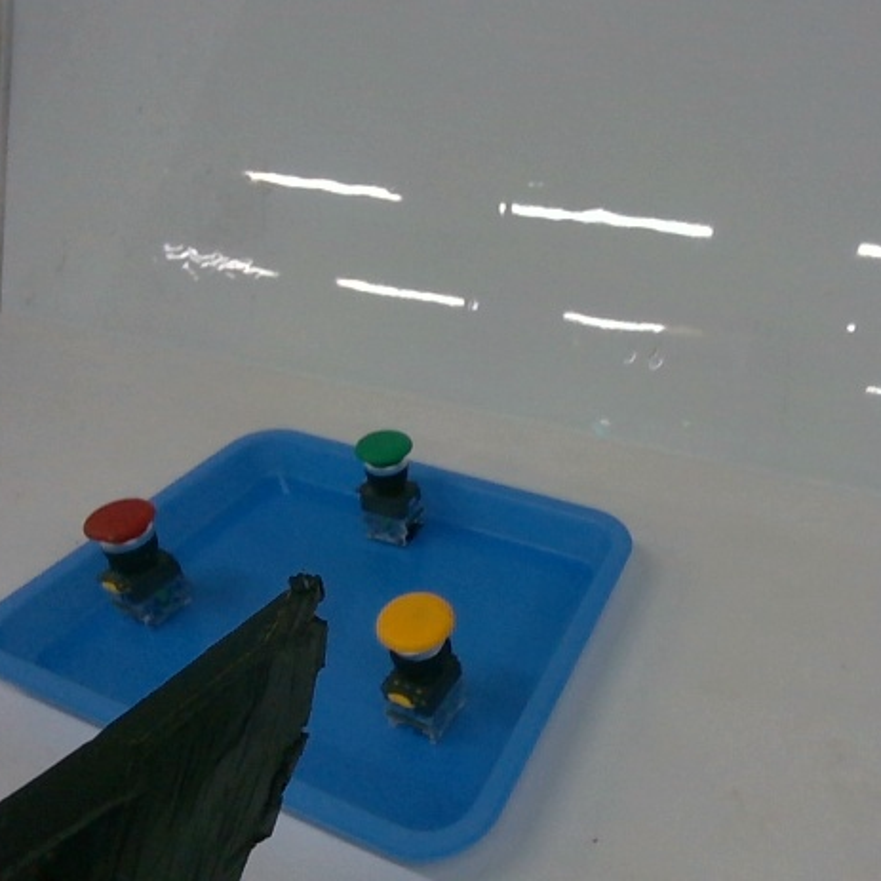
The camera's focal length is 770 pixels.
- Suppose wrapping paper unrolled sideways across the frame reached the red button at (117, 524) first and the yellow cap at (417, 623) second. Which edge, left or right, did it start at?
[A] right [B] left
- B
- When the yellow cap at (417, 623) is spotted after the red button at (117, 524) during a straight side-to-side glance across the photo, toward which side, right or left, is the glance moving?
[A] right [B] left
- A
